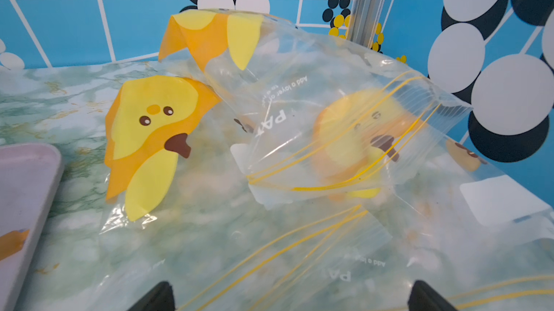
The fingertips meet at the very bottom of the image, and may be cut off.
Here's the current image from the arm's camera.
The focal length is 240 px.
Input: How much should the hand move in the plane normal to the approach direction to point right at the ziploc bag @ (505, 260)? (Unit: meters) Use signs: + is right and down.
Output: +0.174, +0.068
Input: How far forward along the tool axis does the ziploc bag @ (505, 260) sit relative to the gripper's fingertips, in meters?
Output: 0.078
